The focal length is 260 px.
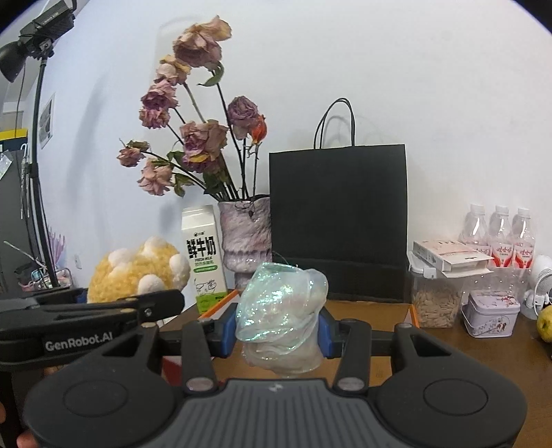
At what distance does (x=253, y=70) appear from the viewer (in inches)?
20.35

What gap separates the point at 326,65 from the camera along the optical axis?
0.45 metres

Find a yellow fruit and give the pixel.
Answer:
(545,324)

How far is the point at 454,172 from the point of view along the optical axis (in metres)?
0.41

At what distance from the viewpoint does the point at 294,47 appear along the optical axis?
46.1 cm

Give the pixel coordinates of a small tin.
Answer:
(490,314)

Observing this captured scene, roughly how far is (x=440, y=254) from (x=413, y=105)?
0.989 ft

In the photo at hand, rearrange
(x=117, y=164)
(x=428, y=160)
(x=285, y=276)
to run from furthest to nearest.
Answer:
(x=117, y=164) > (x=428, y=160) > (x=285, y=276)

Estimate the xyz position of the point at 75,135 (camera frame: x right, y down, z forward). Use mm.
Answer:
(-1036, -581, 918)

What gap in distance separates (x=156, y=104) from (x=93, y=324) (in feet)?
1.35

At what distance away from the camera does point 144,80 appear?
0.66 m

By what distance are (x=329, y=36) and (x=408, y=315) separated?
1.963 ft

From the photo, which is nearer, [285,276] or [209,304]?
[285,276]

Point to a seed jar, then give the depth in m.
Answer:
(435, 304), 0.391 m

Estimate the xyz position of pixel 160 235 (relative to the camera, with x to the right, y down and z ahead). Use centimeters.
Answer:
(-38.9, -4.4, 79.6)

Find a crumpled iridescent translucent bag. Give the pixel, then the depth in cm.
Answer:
(282, 307), 12.4 cm

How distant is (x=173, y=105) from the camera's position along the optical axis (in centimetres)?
37.6

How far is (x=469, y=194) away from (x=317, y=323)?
491mm

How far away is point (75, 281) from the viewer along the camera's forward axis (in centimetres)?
129.9

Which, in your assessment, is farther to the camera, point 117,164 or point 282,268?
point 117,164

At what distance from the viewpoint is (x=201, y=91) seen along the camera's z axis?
1.932 ft

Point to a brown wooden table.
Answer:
(495, 355)
